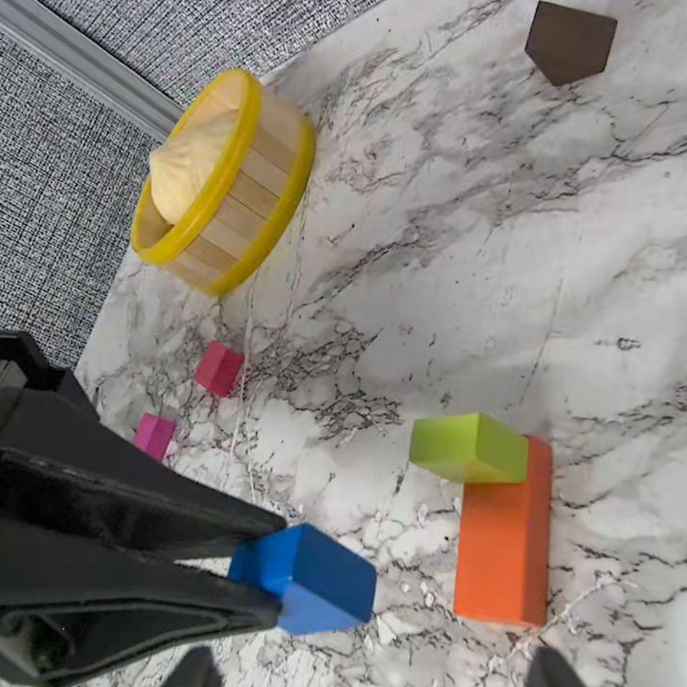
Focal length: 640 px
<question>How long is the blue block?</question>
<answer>About 4 cm</answer>
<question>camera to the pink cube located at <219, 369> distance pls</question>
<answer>About 43 cm</answer>
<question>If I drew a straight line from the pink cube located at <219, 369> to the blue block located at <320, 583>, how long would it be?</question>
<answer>About 29 cm</answer>
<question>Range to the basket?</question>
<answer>About 47 cm</answer>
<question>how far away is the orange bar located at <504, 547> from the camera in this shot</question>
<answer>About 22 cm</answer>
